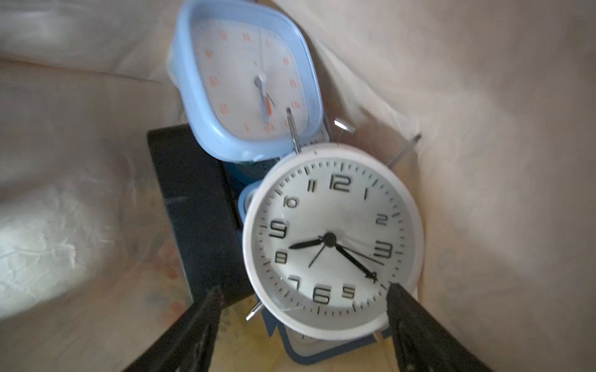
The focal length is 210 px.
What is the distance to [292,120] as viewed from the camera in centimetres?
13.3

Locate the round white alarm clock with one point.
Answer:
(332, 241)

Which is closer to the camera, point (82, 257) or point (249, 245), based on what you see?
point (249, 245)

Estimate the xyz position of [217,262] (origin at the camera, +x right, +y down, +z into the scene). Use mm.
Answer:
(-63, 57, 160)

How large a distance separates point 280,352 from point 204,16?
23.3 cm

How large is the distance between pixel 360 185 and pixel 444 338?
74 mm

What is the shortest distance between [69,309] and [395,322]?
218mm

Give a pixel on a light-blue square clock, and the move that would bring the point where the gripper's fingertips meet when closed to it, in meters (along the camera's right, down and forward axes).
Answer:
(248, 80), offset (-0.033, -0.110, 0.035)

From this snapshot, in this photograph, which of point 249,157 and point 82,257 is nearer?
point 249,157

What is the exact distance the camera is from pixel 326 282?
12.7 centimetres

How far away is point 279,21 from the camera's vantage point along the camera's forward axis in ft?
0.460

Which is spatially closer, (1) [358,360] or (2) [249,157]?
(2) [249,157]

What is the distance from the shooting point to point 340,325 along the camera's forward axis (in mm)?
122

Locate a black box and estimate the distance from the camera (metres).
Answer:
(196,206), 0.161 metres

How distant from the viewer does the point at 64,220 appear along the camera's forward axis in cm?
15.4

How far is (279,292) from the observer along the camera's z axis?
0.127 meters

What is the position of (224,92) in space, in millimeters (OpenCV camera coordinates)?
(-44, -49, 121)

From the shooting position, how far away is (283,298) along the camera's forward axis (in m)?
0.126

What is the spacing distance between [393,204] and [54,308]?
0.238 metres

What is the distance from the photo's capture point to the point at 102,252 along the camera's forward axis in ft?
0.571
